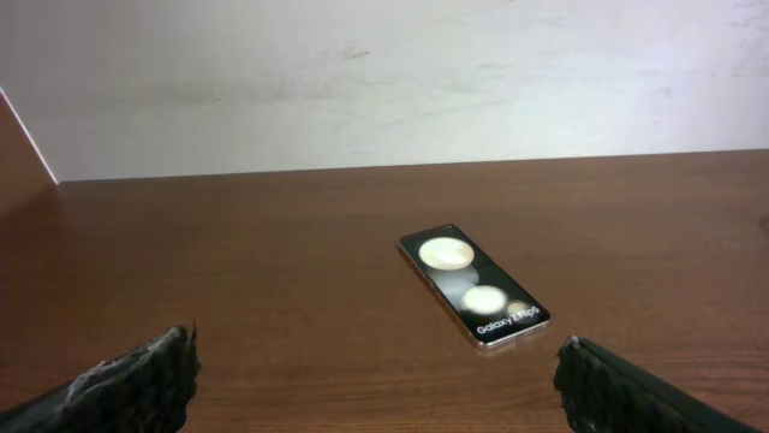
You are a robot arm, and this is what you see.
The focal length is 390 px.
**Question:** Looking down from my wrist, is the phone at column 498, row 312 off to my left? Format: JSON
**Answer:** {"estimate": false}

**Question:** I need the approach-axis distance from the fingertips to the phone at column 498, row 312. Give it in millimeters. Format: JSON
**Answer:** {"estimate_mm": 198}

